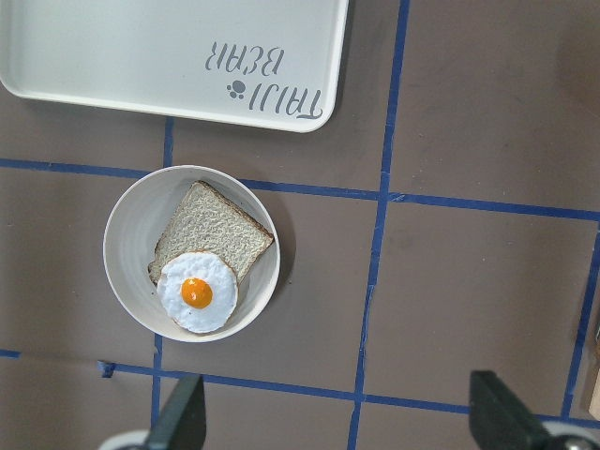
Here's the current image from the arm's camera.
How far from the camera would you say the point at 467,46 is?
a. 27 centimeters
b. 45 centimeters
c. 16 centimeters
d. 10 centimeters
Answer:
b
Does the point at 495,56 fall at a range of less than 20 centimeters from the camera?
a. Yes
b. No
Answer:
b
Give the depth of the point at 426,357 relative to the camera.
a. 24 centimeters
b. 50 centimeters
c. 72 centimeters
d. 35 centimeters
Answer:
b
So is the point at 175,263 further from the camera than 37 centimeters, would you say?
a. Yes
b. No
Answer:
a
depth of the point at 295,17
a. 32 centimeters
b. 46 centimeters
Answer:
b
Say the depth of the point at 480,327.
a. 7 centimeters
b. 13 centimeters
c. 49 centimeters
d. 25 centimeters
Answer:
c
